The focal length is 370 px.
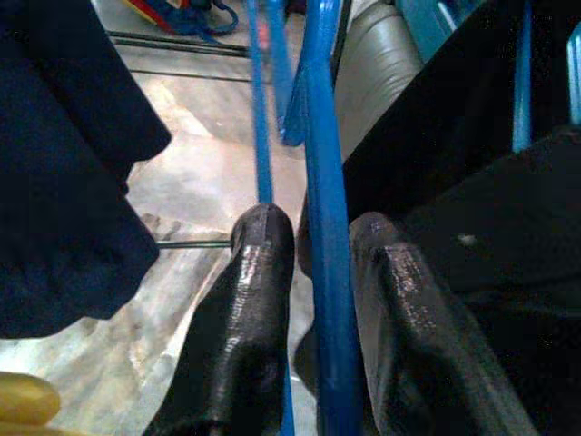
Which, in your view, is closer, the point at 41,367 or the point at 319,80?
the point at 319,80

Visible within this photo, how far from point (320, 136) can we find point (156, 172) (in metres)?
0.950

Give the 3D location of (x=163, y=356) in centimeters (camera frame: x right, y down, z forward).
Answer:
(-25.7, 28.5, 74.2)

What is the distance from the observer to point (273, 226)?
87 mm

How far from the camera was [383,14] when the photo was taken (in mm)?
789

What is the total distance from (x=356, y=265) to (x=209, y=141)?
41.20 inches

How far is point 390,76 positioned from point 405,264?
70.7cm

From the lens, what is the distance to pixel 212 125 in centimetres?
111.5

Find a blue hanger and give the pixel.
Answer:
[323,209]

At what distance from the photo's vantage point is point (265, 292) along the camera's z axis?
0.222 ft

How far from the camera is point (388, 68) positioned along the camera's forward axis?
71.4cm

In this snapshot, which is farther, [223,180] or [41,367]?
[223,180]

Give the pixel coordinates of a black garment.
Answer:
(480, 246)

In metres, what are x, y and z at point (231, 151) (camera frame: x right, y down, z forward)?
(-0.173, -0.184, 1.074)

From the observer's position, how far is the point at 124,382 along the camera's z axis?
0.700 m

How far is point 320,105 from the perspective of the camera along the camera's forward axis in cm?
10.6

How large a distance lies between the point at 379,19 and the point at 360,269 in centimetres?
84.4

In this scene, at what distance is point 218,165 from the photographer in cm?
103.2

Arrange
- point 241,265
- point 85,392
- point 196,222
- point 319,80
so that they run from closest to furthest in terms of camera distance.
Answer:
point 241,265 < point 319,80 < point 85,392 < point 196,222
